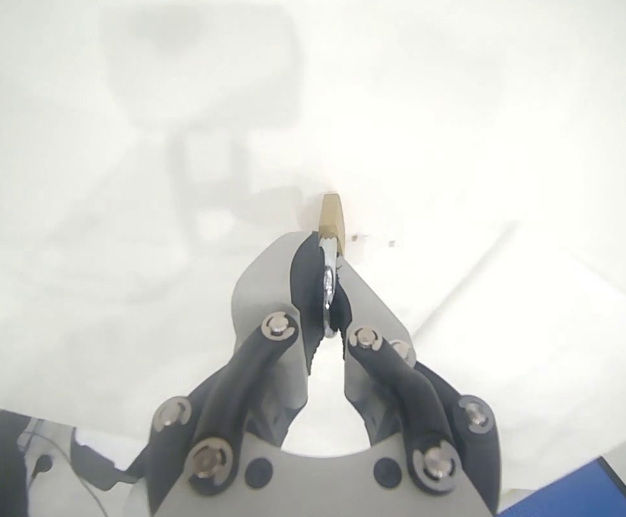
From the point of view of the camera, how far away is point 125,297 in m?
0.168

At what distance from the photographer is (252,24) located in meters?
0.109

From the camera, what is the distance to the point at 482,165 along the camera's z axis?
152 mm

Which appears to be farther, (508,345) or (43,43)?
(508,345)

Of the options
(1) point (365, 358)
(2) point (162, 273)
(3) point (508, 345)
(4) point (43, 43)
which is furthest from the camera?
(3) point (508, 345)

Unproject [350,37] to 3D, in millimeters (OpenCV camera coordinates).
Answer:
(14, -84, 114)

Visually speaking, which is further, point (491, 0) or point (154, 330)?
point (154, 330)

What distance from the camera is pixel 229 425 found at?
0.070m

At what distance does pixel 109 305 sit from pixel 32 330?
5.0 centimetres

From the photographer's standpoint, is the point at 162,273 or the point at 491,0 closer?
the point at 491,0

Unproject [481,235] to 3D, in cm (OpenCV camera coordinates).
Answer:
(10.1, -1.4, 17.7)

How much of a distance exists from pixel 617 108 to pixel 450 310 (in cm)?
14.9

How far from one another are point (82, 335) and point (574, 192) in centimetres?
30.2

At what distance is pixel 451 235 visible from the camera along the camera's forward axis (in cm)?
17.4

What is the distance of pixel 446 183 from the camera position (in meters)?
0.155

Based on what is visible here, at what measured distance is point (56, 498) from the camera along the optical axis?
135.7 cm

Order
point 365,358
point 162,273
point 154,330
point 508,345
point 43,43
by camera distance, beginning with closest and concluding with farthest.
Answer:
point 365,358
point 43,43
point 162,273
point 154,330
point 508,345

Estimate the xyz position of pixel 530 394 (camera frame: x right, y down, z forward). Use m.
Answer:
(0.237, 0.149, 0.312)

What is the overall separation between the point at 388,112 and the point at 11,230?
7.00 inches

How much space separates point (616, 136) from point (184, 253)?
0.796 ft

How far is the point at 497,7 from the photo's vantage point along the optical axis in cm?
11.3

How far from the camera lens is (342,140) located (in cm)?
13.6

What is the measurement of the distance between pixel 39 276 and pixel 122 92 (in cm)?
10.4
